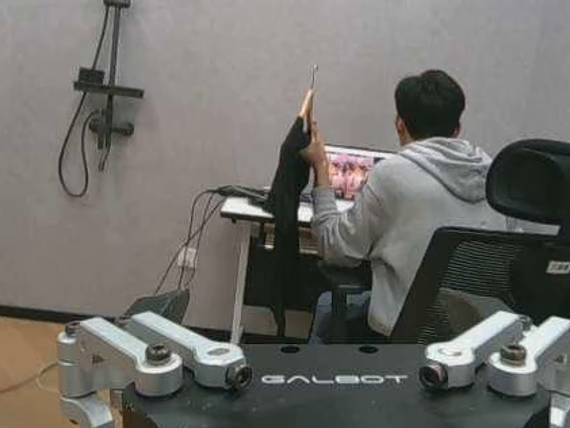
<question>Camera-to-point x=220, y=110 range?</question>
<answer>2.35 m.</answer>
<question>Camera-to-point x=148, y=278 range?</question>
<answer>2.51 m.</answer>
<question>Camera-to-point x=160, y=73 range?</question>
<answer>2.31 m.</answer>
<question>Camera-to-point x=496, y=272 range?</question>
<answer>1.07 m.</answer>
